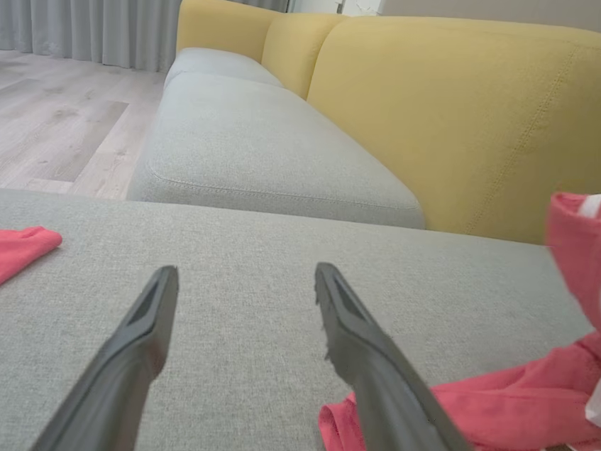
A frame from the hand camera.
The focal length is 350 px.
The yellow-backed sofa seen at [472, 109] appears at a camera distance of 71.4 centimetres.
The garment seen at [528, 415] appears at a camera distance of 21.2 centimetres.
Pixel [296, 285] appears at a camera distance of 30.6 centimetres.
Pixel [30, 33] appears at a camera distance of 284.2 centimetres.
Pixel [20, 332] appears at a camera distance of 19.0 centimetres.
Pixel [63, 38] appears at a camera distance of 294.5 centimetres.
